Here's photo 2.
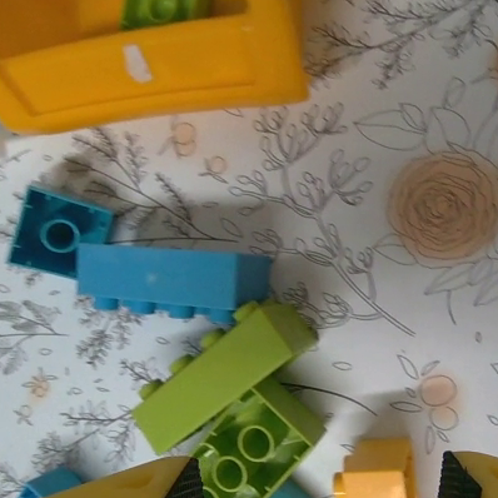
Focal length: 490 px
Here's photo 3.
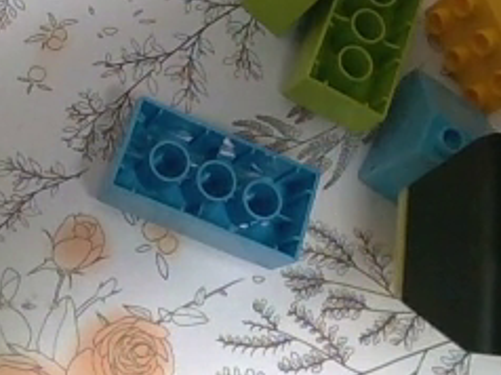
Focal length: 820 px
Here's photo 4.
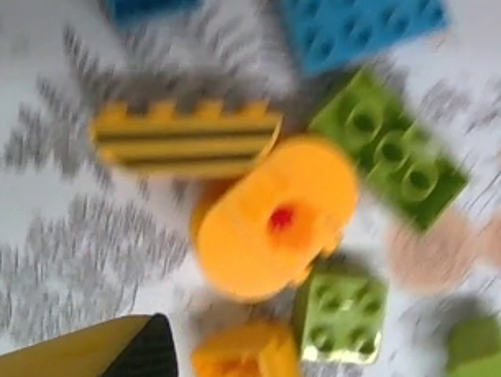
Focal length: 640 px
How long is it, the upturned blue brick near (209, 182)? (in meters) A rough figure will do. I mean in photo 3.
0.06m

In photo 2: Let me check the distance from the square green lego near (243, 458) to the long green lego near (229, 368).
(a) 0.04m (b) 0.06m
a

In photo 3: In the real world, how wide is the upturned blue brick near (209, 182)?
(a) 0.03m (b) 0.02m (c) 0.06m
a

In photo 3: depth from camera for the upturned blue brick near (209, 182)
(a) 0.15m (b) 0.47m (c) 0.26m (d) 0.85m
c

